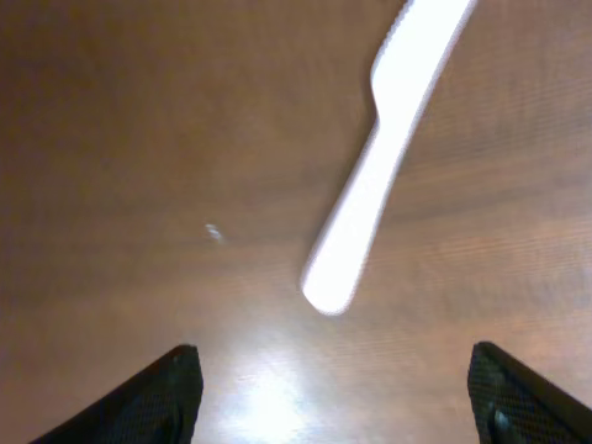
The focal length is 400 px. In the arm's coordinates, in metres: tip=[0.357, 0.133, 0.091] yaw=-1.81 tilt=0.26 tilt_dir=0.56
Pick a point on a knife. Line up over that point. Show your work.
Knife: pixel (412, 57)
Going straight down, the gripper lands at: (376, 238)
Error right in the image ≈ 0.013 m
Error up in the image ≈ 0.079 m
Image right, in the arm's axes = (cos(yaw), sin(yaw)) = (cos(-1.81), sin(-1.81)) = (-0.237, -0.972)
Image up, in the arm's axes = (-sin(yaw), cos(yaw)) = (0.972, -0.237)
Move = error right × image right + error up × image up = 0.013 × (-0.237, -0.972) + 0.079 × (0.972, -0.237) = (0.074, -0.031) m
New position = tip + move = (0.357, 0.133) + (0.074, -0.031) = (0.431, 0.102) m
Distance to move = √(0.074² + (-0.031)²) = 0.080 m
Lined up before the move (within 0.02 m)? 0.080 ≥ 0.02, so no
